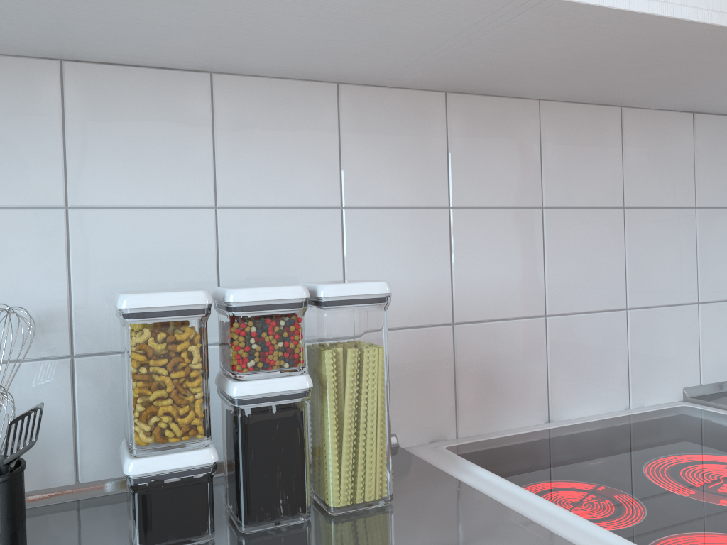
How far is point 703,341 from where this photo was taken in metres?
1.23

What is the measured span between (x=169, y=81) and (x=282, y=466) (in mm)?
515

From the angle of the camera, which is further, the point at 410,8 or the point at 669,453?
the point at 669,453

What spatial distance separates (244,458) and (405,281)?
0.41 m

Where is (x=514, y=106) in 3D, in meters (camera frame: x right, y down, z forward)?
(0.28, -0.27, 1.05)

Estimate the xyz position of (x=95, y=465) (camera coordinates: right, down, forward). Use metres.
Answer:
(-0.32, 0.25, 0.80)

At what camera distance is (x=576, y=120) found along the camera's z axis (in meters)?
1.11

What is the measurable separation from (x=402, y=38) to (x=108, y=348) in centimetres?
53

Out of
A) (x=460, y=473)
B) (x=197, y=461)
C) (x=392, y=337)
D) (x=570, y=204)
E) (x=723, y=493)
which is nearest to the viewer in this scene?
(x=197, y=461)

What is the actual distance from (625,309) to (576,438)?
31 cm

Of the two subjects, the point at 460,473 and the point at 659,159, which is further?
the point at 659,159

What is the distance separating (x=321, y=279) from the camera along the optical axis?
919 millimetres

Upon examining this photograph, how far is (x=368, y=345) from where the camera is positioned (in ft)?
2.35

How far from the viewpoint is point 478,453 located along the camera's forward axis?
913 millimetres

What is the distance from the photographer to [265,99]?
89cm

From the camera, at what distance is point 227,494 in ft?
2.34

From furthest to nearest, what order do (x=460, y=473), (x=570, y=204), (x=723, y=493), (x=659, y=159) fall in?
(x=659, y=159)
(x=570, y=204)
(x=460, y=473)
(x=723, y=493)

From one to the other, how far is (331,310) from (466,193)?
16.4 inches

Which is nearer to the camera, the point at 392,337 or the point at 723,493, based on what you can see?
the point at 723,493

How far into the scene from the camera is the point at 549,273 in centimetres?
108

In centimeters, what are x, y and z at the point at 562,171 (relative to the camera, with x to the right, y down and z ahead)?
(38, -16, 109)

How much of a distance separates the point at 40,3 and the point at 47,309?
1.17 ft

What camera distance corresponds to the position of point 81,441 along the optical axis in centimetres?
79
